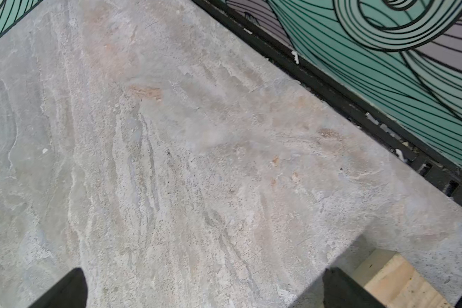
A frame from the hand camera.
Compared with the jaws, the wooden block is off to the right.
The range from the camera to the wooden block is 22.0cm.
